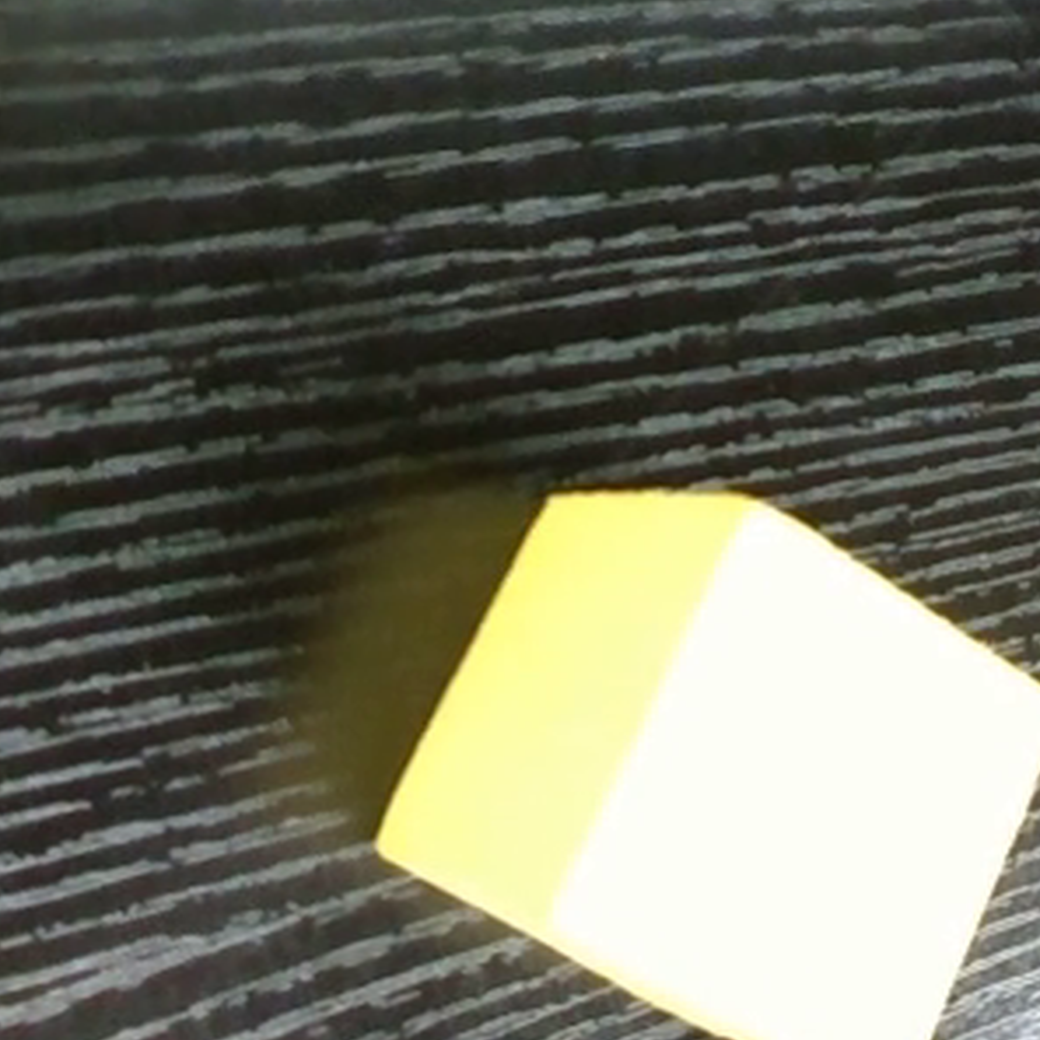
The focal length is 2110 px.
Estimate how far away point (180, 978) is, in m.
0.181
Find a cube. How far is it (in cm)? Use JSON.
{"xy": [716, 761], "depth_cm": 16.0}
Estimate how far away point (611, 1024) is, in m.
0.199
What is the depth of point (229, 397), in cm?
18.5
